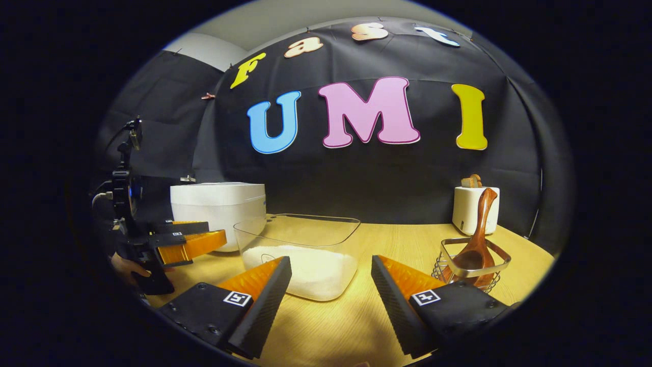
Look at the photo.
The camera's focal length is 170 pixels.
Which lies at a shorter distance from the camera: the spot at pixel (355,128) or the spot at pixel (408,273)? spot at pixel (408,273)
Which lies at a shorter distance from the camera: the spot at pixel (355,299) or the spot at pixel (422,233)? spot at pixel (355,299)
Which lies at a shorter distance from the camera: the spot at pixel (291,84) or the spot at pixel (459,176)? spot at pixel (459,176)
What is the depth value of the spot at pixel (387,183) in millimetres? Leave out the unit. 588
